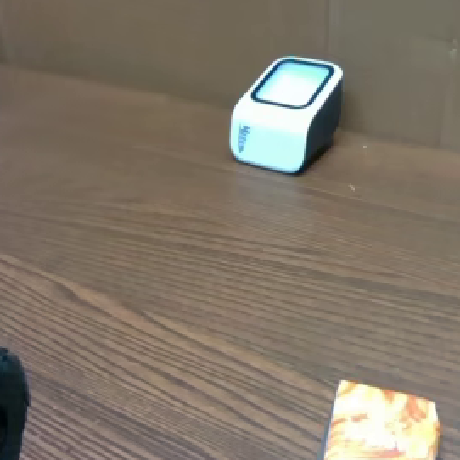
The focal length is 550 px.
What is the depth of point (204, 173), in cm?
56.5
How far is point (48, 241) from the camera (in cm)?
45.2
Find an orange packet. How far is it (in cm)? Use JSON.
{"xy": [382, 425], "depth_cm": 26.8}
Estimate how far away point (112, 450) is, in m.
0.283
